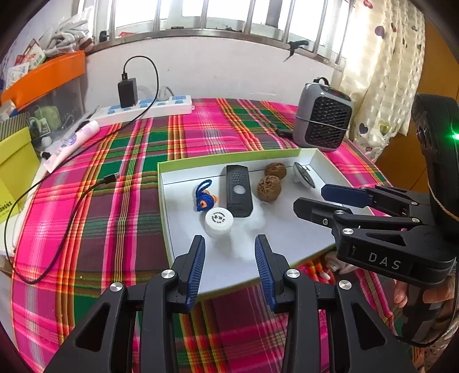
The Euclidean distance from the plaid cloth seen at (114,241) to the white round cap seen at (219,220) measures 11.5 centimetres.
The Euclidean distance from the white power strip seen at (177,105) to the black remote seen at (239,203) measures 29.2 centimetres.
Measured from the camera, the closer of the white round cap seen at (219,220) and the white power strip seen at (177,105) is the white round cap.
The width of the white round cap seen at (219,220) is 2.7 centimetres.
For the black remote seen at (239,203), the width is 2.6 centimetres.
